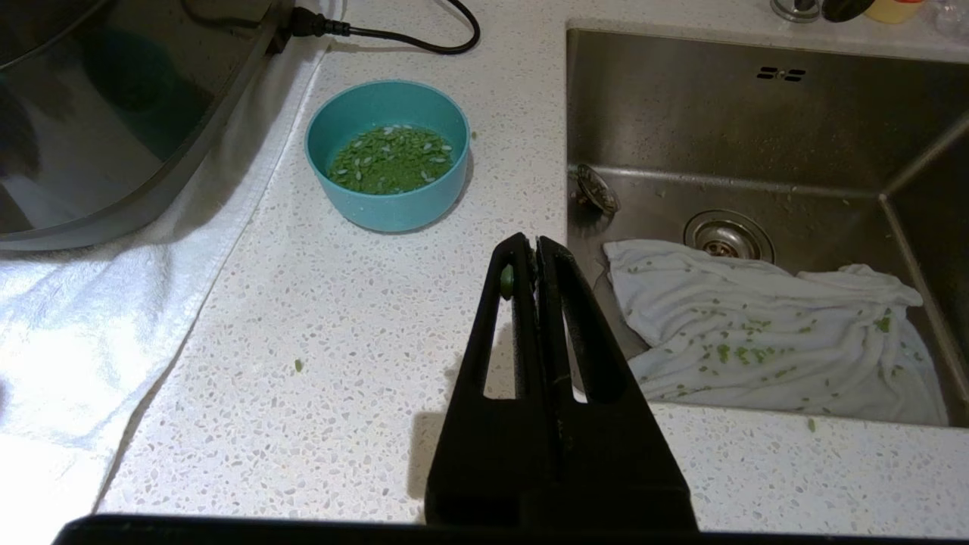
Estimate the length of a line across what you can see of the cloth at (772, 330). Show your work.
Actual span ≈ 31.9 cm
Endpoints: (623, 318), (925, 344)
Span in the image = √((925 − 623)² + (344 − 318)²) = 303 px
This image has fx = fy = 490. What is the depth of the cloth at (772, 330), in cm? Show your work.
Distance = focal length × actual span / span in the image = 490 × 31.9 / 303 = 51.6 cm
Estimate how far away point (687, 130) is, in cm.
54.7
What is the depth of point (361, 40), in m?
0.427
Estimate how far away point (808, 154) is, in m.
0.557
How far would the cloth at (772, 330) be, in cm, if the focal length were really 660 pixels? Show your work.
Distance = focal length × actual span / span in the image = 660 × 31.9 / 303 = 69.5 cm
